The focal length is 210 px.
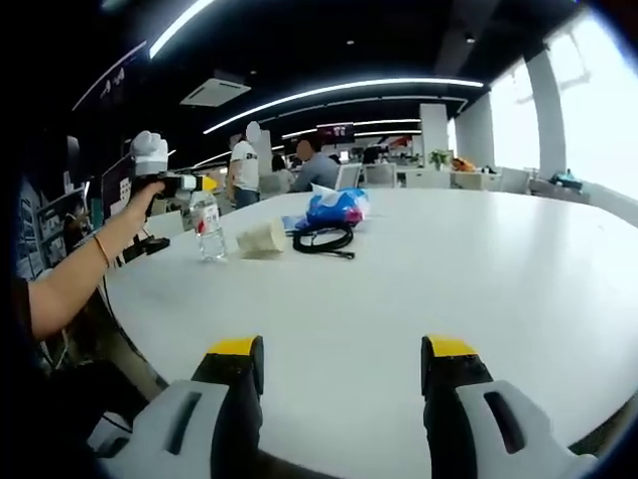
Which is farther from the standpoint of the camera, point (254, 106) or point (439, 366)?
point (254, 106)

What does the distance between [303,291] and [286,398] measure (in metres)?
0.155

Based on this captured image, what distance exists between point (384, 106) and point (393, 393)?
20.840ft

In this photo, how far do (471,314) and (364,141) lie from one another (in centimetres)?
603.8

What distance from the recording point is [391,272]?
28.6cm

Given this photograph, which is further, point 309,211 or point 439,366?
point 309,211

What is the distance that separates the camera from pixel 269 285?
29.7 cm

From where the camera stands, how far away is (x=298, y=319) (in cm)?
22.2

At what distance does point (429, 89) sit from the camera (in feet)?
11.970

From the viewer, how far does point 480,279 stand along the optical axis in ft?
0.735

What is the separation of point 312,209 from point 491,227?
17.33 inches

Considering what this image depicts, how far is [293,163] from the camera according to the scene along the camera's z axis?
3900 millimetres

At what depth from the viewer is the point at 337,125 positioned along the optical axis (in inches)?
126.96

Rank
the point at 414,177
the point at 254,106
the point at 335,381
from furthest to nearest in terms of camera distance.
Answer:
the point at 254,106 → the point at 414,177 → the point at 335,381

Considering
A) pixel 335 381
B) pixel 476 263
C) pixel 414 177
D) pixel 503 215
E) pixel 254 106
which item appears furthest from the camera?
pixel 254 106

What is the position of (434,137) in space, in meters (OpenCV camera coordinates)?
(3.059, -2.793, 4.686)

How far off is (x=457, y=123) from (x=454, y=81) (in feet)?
8.834

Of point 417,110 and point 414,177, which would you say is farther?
point 417,110

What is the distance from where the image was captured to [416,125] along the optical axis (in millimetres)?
4898

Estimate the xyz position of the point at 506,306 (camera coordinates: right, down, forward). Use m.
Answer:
(0.212, 0.076, 0.165)

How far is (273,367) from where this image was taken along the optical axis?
16.0cm

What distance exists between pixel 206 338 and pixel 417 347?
22.0 centimetres

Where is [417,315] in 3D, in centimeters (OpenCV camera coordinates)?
(10.2, 7.9, 19.6)
